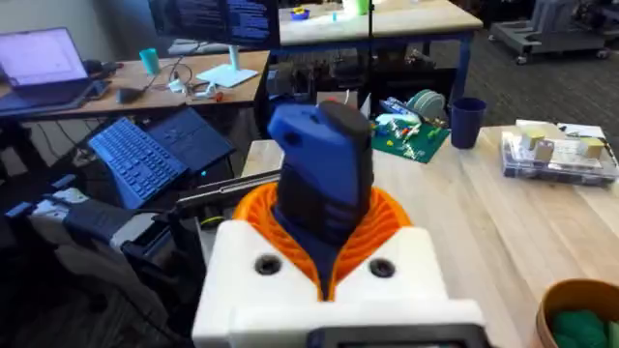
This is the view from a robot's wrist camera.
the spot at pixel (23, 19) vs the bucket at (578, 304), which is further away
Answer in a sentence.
The spot at pixel (23, 19) is further.
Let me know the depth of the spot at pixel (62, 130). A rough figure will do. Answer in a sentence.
That's 2.5 meters.
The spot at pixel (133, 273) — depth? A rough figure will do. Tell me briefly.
0.4 meters, roughly.
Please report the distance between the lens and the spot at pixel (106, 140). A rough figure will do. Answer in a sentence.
It's about 1.0 meters away.
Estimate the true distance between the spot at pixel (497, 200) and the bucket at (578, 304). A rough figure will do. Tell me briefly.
Straight line: 0.3 meters.
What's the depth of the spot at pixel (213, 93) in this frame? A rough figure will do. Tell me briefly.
Close to 1.5 meters.
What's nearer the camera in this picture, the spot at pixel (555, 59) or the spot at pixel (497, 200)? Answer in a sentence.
The spot at pixel (497, 200) is the nearer one.
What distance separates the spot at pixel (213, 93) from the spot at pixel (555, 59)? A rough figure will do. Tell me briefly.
Somewhere around 3.4 meters.
